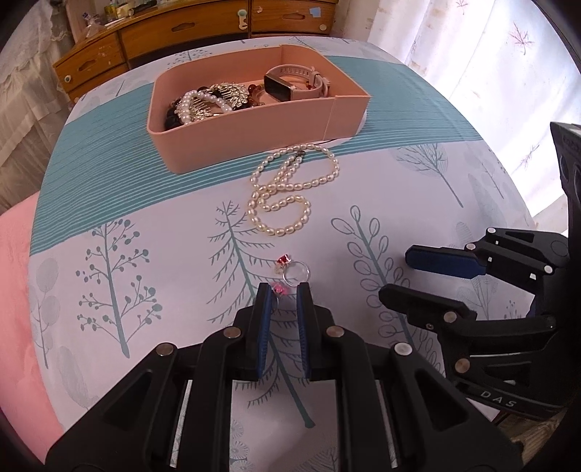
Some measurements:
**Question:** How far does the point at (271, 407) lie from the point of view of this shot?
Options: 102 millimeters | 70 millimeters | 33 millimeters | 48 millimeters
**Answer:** 102 millimeters

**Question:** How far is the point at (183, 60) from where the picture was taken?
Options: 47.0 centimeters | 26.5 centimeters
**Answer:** 26.5 centimeters

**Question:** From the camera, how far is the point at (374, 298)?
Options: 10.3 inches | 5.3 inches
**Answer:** 5.3 inches

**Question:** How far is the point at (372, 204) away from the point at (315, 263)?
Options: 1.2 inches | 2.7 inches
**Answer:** 2.7 inches

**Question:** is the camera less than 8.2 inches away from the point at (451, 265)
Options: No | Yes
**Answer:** Yes

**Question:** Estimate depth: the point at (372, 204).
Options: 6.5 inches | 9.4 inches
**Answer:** 6.5 inches

